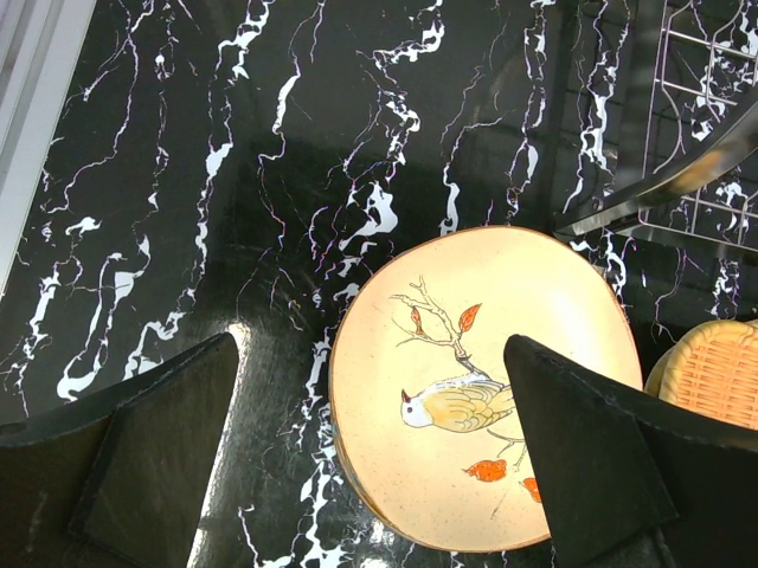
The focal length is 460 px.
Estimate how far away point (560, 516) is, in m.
0.11
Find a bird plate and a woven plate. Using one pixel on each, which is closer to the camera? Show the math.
Bird plate: pixel (432, 454), depth ~ 29.4 cm
Woven plate: pixel (712, 369), depth ~ 33.6 cm
Comparison: 29.4 < 33.6
Answer: bird plate
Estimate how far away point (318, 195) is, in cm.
34.2
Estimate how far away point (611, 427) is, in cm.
8.4
